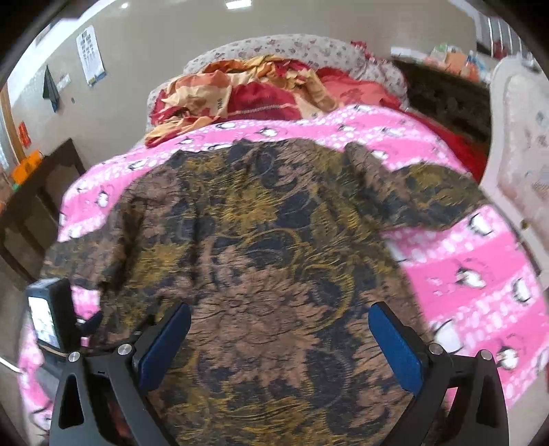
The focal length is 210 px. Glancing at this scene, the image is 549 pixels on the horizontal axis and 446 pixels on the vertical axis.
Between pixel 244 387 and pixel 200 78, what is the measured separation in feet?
2.87

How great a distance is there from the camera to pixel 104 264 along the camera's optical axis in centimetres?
22.9

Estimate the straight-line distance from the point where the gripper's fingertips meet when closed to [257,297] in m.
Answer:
0.09

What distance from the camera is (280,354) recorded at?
17.5 cm

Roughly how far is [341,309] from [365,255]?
7.0 centimetres

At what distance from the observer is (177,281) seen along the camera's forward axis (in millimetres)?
228

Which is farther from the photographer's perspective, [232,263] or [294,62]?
[294,62]

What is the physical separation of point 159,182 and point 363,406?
43.1 centimetres

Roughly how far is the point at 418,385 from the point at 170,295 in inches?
9.49

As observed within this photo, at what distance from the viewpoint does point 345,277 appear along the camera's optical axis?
215mm

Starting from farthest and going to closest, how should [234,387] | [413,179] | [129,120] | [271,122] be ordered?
[129,120] → [271,122] → [413,179] → [234,387]

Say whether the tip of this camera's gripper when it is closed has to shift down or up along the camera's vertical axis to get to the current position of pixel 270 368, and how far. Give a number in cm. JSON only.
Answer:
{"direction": "down", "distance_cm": 7.6}

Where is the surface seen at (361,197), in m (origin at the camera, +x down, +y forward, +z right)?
(-0.064, 0.277, 0.120)

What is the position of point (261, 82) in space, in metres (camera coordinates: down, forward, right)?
(-0.602, 0.628, -0.057)

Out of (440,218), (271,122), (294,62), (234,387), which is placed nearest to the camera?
(234,387)

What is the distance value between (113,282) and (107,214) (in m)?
0.16

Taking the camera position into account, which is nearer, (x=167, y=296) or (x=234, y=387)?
(x=234, y=387)

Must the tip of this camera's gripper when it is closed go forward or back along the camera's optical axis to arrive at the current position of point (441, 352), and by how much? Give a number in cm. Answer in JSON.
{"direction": "back", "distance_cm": 7.2}

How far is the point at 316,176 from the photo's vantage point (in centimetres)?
30.2

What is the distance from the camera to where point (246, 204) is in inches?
11.55

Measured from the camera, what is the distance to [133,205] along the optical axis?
1.026 feet

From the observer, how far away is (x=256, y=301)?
21.2cm

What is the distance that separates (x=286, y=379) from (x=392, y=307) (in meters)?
0.12

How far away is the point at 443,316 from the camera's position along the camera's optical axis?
0.17 metres

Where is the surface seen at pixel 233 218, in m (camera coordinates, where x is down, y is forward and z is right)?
(-0.033, 0.284, -0.059)

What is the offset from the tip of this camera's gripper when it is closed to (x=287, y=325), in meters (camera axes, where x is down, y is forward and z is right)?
(0.044, 0.065, 0.009)
